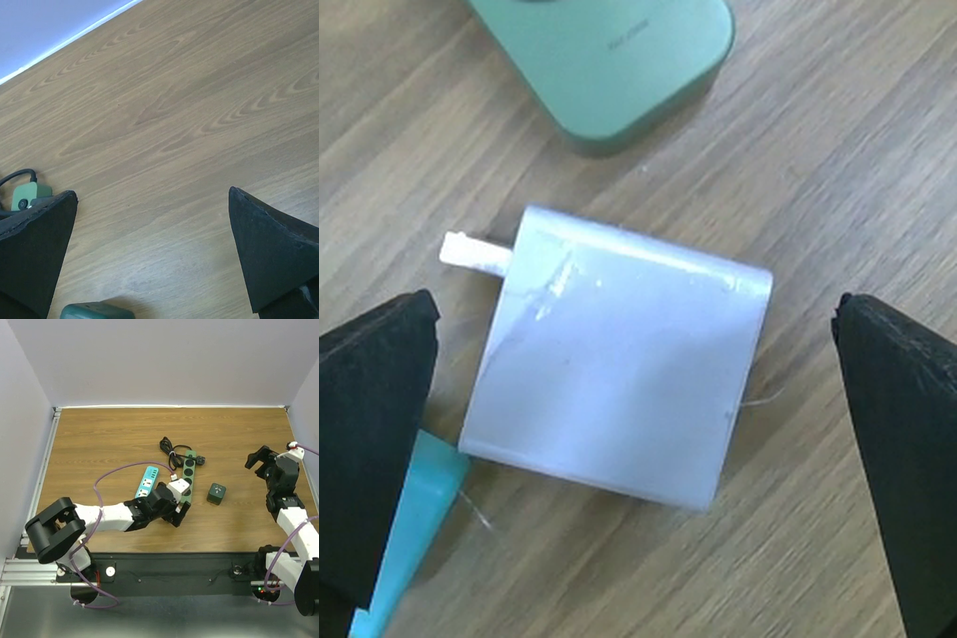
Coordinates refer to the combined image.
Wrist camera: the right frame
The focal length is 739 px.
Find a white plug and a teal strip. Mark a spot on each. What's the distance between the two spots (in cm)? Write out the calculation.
White plug: pixel (619, 377), depth ≈ 15.2 cm
Teal strip: pixel (415, 527), depth ≈ 15.0 cm
Difference in the image plane ≈ 5.2 cm
Depth difference = 15.2 − 15.0 = 0.2 cm
Straight-line distance = √(difference in the image plane² + depth difference²) = √(5.2² + 0.2²) = 5.2 cm
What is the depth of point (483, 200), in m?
0.179
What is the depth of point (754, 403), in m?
0.183
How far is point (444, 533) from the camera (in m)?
0.177
